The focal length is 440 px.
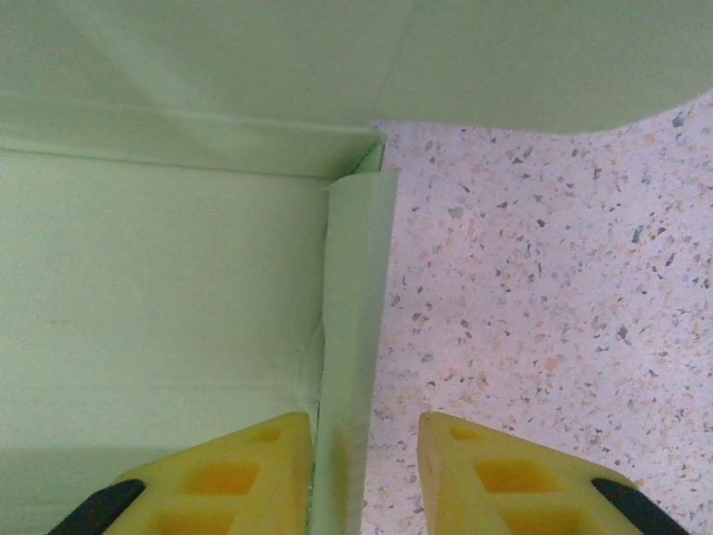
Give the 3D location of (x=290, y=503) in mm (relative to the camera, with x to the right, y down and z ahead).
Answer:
(-11, 38, 71)

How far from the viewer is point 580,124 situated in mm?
127

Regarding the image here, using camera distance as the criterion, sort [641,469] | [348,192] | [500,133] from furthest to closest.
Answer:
1. [641,469]
2. [500,133]
3. [348,192]

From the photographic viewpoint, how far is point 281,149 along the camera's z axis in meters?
0.104

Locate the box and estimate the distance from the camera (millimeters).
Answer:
(157,290), 110 millimeters

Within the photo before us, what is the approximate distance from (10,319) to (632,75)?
180 mm

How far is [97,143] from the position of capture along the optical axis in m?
0.100

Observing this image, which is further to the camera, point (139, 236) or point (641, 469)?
point (641, 469)

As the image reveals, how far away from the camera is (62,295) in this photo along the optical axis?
0.106 m

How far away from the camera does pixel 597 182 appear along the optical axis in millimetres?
131

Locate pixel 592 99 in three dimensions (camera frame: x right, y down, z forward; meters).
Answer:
(0.068, -0.050, 0.126)

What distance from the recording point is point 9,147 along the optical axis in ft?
0.325

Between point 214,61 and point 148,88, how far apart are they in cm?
1.6

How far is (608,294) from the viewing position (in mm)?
139

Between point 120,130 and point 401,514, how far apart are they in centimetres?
13.3

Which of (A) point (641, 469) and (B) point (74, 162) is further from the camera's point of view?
(A) point (641, 469)

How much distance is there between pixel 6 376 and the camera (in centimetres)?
10.7

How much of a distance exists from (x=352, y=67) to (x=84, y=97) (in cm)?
6.3
